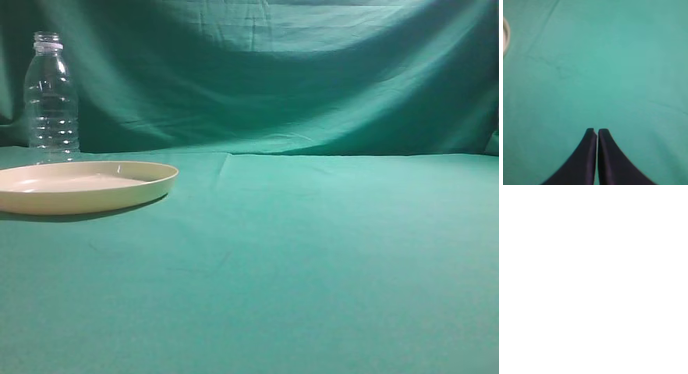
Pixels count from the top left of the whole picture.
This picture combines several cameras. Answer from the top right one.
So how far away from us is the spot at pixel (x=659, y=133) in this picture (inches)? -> 13.5
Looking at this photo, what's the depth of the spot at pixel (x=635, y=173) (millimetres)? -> 71
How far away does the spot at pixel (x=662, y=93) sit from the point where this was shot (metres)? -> 0.373
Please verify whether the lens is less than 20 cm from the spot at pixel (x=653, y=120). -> No
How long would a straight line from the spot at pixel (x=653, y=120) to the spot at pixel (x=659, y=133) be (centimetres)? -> 2.5
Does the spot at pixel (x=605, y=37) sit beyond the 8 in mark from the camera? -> Yes
